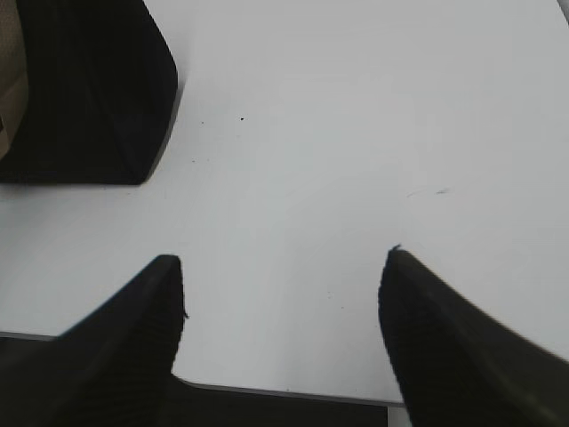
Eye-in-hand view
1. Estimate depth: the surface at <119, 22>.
36.2 centimetres
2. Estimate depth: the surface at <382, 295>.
11.9 centimetres
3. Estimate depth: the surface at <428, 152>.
41.5 centimetres
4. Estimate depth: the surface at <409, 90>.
46.5 centimetres
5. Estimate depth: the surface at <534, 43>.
49.4 centimetres
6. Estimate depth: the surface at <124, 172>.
39.5 centimetres
